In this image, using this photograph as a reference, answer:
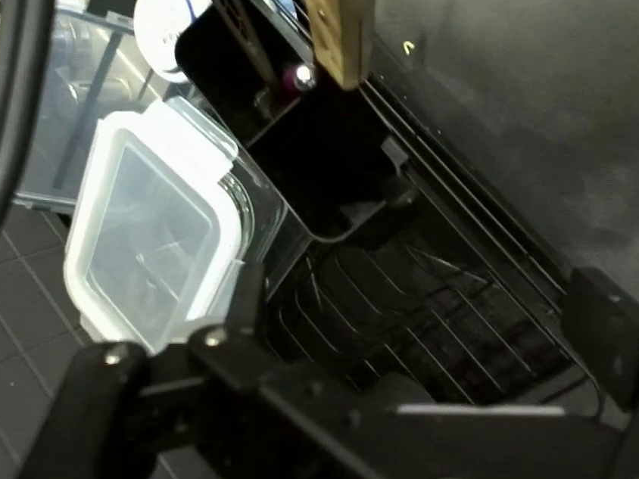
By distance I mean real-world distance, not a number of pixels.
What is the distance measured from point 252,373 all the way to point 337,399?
19 mm

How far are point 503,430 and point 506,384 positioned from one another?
333mm

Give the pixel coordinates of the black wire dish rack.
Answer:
(489, 247)

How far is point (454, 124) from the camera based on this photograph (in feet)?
1.368

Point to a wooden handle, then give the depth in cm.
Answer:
[340,24], 18.7 cm

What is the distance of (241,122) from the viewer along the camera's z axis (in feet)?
1.065

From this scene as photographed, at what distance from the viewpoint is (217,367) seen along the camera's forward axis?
10.6 cm

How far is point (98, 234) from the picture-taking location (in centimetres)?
43.7

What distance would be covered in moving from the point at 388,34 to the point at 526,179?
0.506ft

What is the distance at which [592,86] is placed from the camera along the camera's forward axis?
0.356m

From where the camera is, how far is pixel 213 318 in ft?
1.217

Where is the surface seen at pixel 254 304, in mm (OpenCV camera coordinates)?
(-15, 15, 132)

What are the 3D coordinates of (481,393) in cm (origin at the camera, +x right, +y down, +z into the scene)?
(12.0, 11.4, 41.3)

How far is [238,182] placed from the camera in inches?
13.37

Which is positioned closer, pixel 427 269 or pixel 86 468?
pixel 86 468

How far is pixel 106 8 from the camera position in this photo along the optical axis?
1.297ft

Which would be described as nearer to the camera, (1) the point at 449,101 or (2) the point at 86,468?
(2) the point at 86,468

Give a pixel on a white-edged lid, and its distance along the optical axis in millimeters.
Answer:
[149,237], 396 millimeters

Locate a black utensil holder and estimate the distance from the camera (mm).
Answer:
(316, 182), 319 mm

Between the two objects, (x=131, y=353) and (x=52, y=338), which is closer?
(x=131, y=353)

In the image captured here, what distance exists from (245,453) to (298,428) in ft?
0.075
